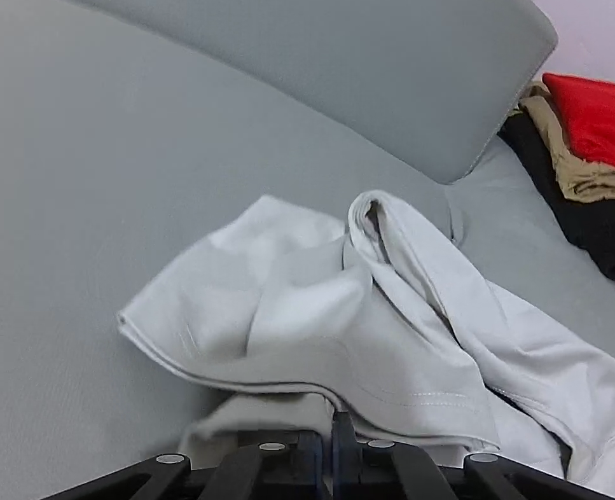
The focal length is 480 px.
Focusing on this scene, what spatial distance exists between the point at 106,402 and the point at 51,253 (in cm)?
8.7

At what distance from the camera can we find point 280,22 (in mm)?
410

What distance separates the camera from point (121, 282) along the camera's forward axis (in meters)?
0.238

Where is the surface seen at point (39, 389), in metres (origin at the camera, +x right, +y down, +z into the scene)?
(-0.115, 0.055, 0.171)

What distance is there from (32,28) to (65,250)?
0.836 feet

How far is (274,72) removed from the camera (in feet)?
1.403

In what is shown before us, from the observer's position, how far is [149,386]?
206 millimetres

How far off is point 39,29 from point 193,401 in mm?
353

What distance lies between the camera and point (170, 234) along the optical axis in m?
0.282

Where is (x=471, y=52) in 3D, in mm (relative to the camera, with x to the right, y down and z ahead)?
(172, -218, 460)

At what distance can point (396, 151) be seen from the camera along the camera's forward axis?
0.489 meters

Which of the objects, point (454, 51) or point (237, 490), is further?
point (454, 51)

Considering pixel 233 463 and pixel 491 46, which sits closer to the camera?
pixel 233 463

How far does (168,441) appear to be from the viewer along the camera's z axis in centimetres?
19.1

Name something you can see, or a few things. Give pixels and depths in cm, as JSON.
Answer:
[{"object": "grey sofa", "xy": [10, 244], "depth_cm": 20.9}]

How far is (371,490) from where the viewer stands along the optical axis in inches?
3.70

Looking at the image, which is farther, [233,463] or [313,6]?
[313,6]
